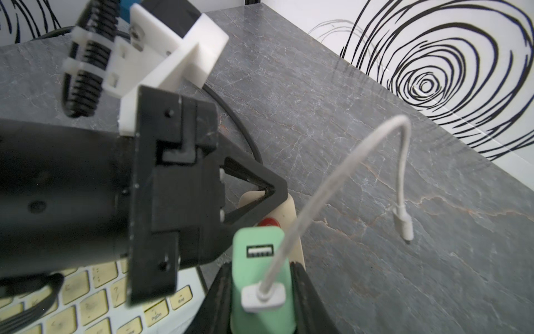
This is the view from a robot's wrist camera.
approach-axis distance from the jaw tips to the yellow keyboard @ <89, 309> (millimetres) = 8
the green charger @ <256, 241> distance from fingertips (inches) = 0.8
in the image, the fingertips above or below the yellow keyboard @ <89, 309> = above
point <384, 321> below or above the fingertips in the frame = below
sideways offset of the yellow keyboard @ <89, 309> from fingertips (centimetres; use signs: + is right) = -11.4
